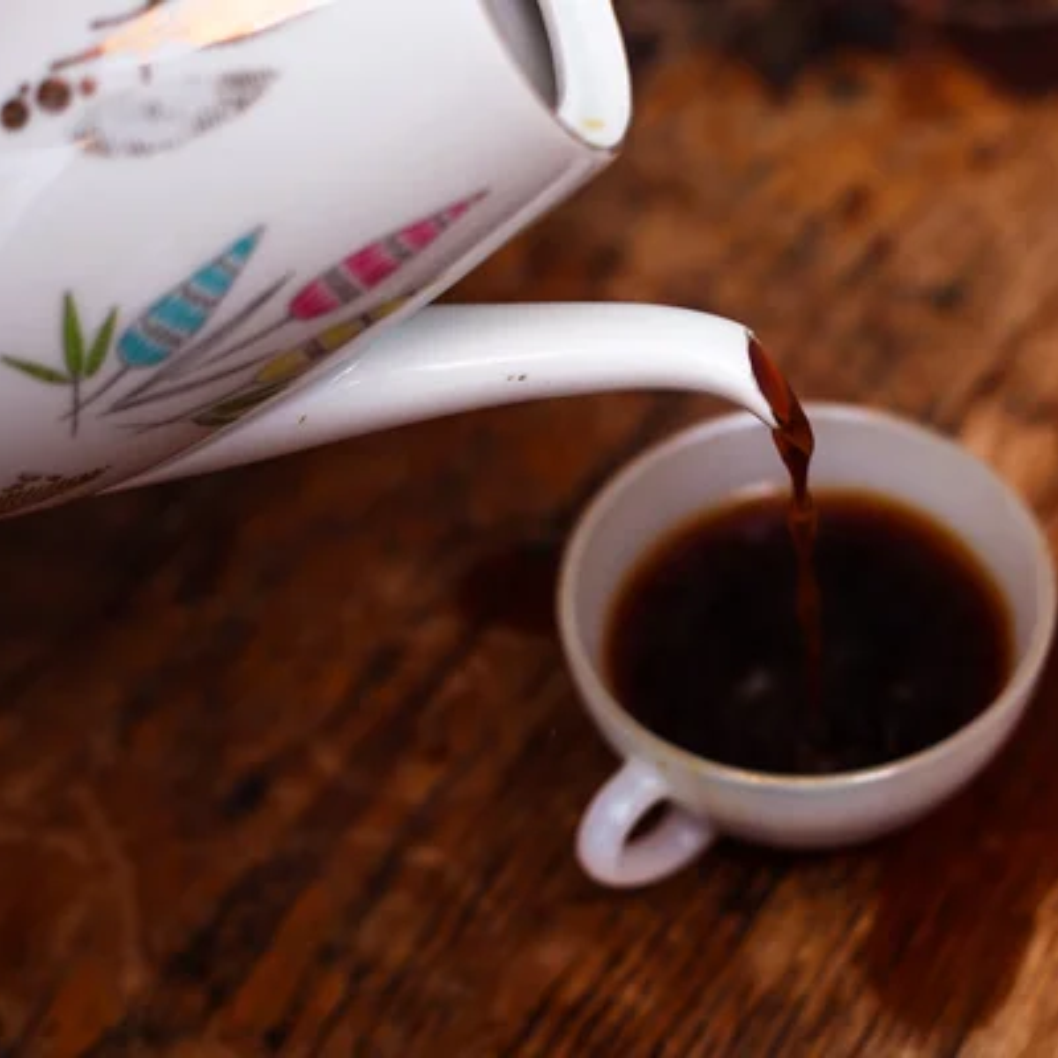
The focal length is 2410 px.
<question>Planning a pinch grasp on the white ceramic cup at pixel x=749, y=792: how wide is it? [meters]</question>
<answer>0.083 m</answer>
<question>Depth reading at the dark coffee in cup at pixel x=757, y=651? [meters]</question>
<answer>0.463 m</answer>
<question>Estimate the distance between the camera and the cup rim. [meters]</question>
<answer>0.402 m</answer>
